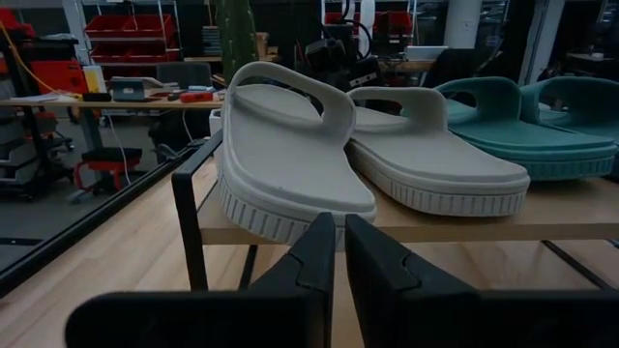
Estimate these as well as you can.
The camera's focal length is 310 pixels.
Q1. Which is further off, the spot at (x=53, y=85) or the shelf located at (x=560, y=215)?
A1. the spot at (x=53, y=85)

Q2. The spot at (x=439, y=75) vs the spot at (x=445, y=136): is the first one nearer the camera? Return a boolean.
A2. false

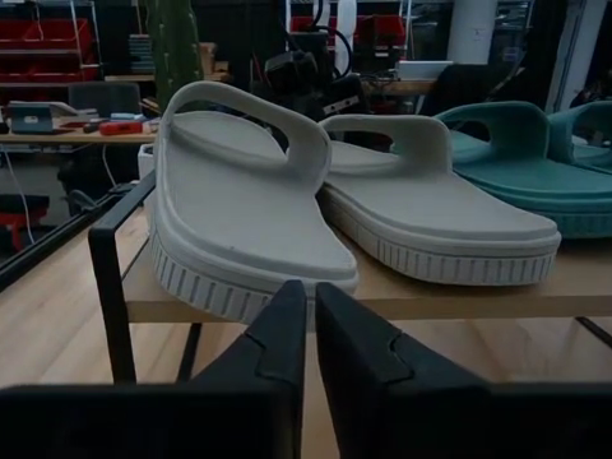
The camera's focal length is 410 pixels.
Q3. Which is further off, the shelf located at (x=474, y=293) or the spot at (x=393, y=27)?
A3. the spot at (x=393, y=27)

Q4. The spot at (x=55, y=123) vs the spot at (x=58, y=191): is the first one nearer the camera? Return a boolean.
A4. true

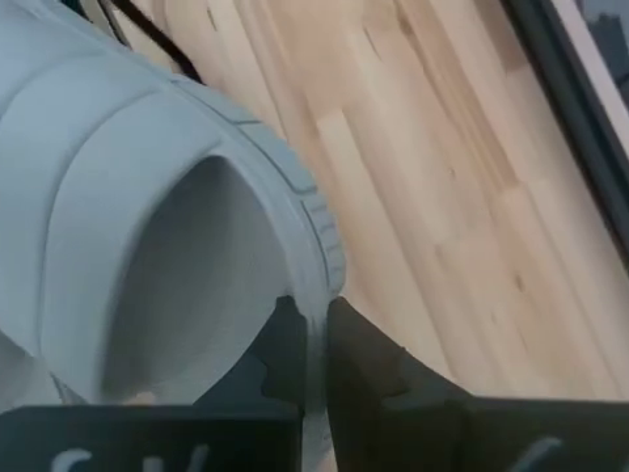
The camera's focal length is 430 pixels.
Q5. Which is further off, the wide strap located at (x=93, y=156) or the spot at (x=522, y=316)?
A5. the spot at (x=522, y=316)

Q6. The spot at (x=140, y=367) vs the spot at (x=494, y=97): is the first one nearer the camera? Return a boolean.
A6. true

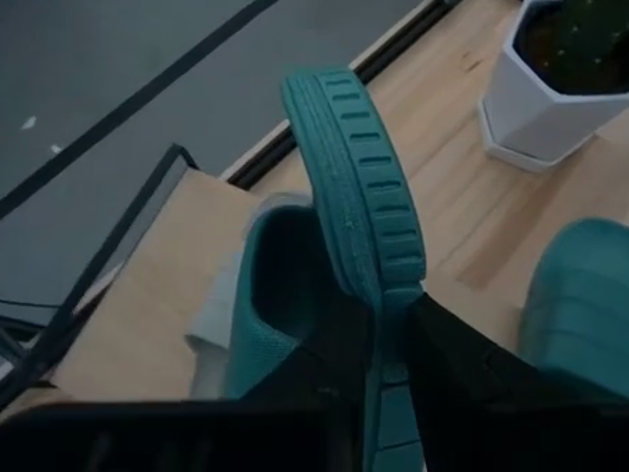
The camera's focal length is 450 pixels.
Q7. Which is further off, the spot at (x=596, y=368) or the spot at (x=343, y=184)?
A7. the spot at (x=596, y=368)

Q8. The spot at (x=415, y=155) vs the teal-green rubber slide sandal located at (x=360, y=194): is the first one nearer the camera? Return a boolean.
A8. false

